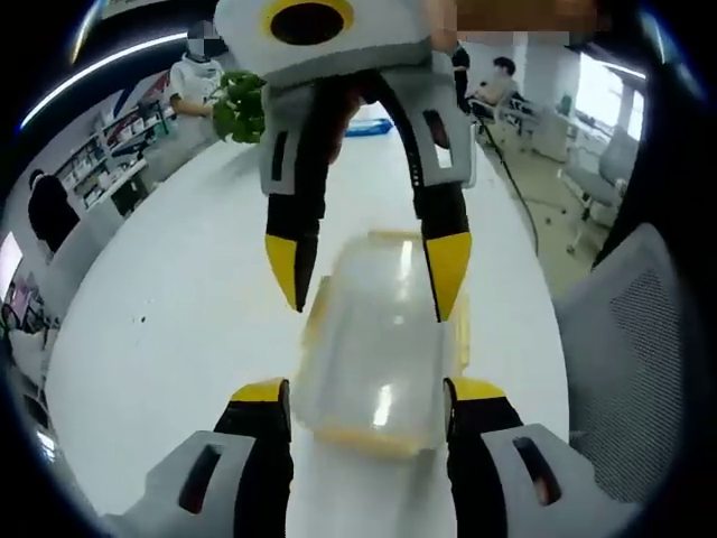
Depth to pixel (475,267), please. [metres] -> The depth is 0.283 m.
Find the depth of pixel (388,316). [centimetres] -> Pixel (388,316) sits about 24.8 cm away.
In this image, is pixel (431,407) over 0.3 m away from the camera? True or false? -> false
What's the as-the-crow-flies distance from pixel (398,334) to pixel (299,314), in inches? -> It comes to 4.4 in.
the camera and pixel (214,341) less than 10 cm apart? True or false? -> false
